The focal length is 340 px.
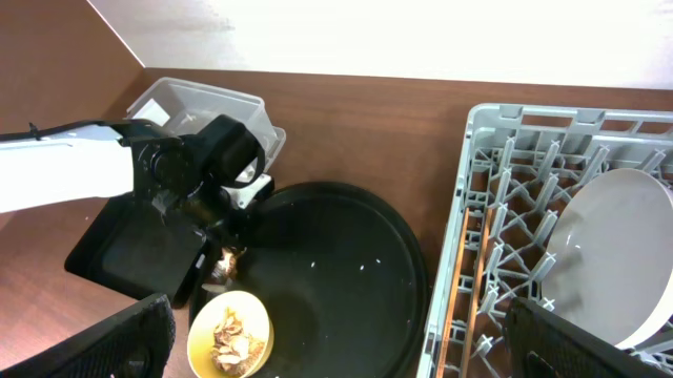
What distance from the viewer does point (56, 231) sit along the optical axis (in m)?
0.730

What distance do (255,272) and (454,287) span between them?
306 millimetres

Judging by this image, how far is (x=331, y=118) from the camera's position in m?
0.711

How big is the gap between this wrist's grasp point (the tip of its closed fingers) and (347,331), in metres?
0.408

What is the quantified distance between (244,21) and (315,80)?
0.200m

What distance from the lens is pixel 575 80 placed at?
59.3cm

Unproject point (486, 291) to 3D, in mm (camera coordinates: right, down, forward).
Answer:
(191, 130, 425)

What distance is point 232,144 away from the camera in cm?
40.5

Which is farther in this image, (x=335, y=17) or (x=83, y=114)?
(x=83, y=114)

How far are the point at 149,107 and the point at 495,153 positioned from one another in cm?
71.4

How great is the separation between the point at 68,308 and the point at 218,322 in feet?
1.094

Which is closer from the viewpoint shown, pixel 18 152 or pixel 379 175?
pixel 18 152

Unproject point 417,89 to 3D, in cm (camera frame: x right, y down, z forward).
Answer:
(17.2, -20.0, 69.3)

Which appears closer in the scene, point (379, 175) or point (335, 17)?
point (379, 175)

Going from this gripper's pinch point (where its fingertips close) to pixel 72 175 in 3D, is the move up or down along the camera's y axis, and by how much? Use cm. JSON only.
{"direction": "up", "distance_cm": 4.5}

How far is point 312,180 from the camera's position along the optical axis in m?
0.633

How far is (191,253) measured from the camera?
1.989 feet

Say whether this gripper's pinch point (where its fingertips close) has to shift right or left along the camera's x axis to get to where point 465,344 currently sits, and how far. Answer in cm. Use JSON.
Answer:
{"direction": "right", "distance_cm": 16.0}

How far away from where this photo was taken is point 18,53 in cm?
76.4

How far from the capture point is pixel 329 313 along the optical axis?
487 mm

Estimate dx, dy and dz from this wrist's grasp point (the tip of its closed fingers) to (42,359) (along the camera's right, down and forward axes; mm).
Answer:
(-50, -5, -36)

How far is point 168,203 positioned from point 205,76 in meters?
0.662

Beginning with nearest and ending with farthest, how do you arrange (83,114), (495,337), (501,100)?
(495,337), (501,100), (83,114)

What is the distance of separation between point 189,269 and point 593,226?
55.9 centimetres

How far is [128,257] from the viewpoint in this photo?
0.639m

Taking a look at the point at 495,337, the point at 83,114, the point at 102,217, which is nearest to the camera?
the point at 495,337

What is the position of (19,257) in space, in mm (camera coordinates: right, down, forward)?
(-664, 148, 715)
